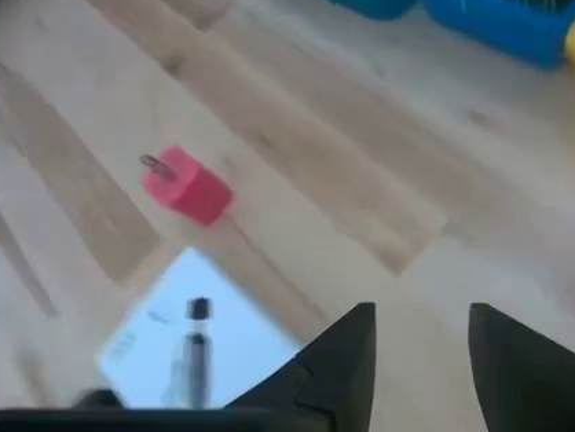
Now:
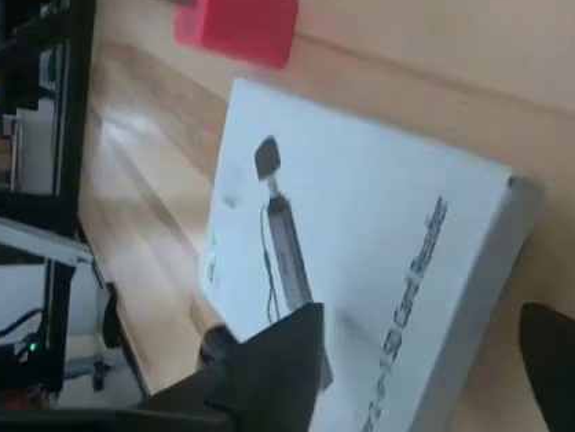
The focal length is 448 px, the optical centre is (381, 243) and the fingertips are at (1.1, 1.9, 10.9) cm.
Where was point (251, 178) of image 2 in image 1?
[177, 310]
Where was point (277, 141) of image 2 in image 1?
[211, 303]
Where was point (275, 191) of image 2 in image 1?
[201, 330]
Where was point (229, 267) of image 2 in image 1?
[135, 356]
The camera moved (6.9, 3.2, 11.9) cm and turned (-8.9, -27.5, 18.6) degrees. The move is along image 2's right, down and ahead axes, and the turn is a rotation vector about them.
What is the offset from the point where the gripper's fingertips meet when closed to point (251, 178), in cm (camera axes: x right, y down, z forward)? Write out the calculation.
In image 1: (177, 310)
Lens distortion: small
Corrected for the turn = (177, 310) rotated by (8.9, 27.5, -18.6) degrees = (420, 260)
Shift in x = 420 - 251 = 169 px
Pixels from centre = 420 - 381 = 39 px
Depth = (focal length * move right - pixels from centre * move ahead) / shift = (448 * 6.9 - 39 * 11.9) / 169 = (3091.2 - 464.1) / 169 = 2627.1 / 169 = 15.5 cm
Right of the camera = (x - centre x) * depth / focal length = (251 - 381) * 15.5 / 448 = -4.5 cm
Down from the camera = (y - centre y) * depth / focal length = (178 - 243) * 15.5 / 448 = -2.2 cm
From the fingertips = (right, down, depth) - fingertips = (-4.5, -2.2, 15.5) - (1.1, 1.9, 10.9) = (-5.6, -4.1, 4.6) cm
Between the fingers? no
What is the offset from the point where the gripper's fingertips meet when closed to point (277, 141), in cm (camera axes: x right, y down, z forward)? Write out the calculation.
In image 1: (211, 303)
Lens distortion: small
Corrected for the turn = (211, 303) rotated by (8.9, 27.5, -18.6) degrees = (446, 245)
Shift in x = 446 - 277 = 169 px
Pixels from centre = 446 - 381 = 65 px
Depth = (focal length * move right - pixels from centre * move ahead) / shift = (448 * 6.9 - 65 * 11.9) / 169 = (3091.2 - 773.5) / 169 = 2317.7 / 169 = 13.7 cm
Right of the camera = (x - centre x) * depth / focal length = (277 - 381) * 13.7 / 448 = -3.2 cm
Down from the camera = (y - centre y) * depth / focal length = (141 - 243) * 13.7 / 448 = -3.1 cm
From the fingertips = (right, down, depth) - fingertips = (-3.2, -3.1, 13.7) - (1.1, 1.9, 10.9) = (-4.3, -5.0, 2.8) cm
Between the fingers? no
